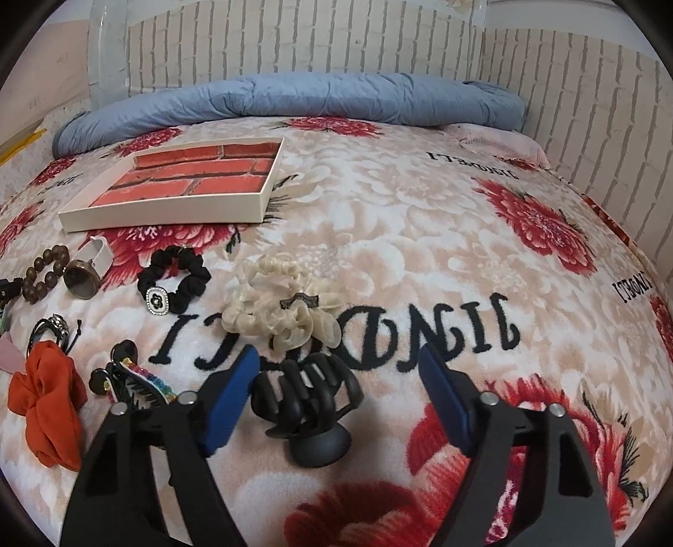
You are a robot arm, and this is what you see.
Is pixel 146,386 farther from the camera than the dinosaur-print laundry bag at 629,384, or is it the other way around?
not in frame

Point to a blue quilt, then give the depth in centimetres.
295,96, 66cm

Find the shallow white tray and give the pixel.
164,221

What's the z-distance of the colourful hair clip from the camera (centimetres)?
10

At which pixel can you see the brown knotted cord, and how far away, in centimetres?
no brown knotted cord in this image

